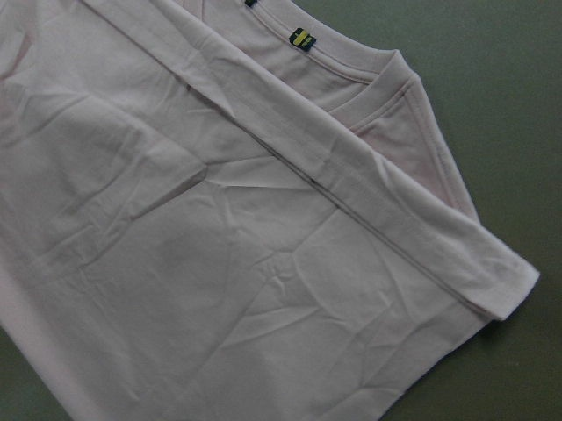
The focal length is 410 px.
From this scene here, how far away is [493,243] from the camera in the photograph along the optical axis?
243 mm

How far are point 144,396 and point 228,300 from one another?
3.87 inches

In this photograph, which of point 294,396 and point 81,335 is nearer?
point 294,396

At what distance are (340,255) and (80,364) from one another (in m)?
0.220

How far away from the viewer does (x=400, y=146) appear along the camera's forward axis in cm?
25.9

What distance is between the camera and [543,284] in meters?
0.235

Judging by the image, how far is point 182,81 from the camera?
0.300 meters

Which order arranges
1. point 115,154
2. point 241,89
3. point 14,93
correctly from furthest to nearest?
point 14,93, point 115,154, point 241,89

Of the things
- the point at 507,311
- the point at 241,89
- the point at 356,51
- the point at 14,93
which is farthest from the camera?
the point at 14,93

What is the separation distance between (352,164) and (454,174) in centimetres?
6.3

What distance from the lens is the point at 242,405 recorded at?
0.916ft

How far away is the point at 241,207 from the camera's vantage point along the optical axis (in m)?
0.286

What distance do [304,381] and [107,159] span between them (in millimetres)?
220

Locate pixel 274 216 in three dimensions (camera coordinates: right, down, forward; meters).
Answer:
(-0.005, 0.005, 0.279)

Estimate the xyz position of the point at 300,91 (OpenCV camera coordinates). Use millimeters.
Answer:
(13, -80, 277)

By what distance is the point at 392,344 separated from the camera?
25.6 centimetres

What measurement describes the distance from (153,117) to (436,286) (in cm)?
23.2

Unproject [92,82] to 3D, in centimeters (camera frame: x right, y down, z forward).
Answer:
(-15.0, -10.1, 32.2)

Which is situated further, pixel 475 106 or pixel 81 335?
pixel 81 335

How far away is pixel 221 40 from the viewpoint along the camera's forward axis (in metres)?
0.294

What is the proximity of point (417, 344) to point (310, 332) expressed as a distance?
0.222ft

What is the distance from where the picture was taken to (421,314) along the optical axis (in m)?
0.252

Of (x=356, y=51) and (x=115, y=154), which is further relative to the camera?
(x=115, y=154)
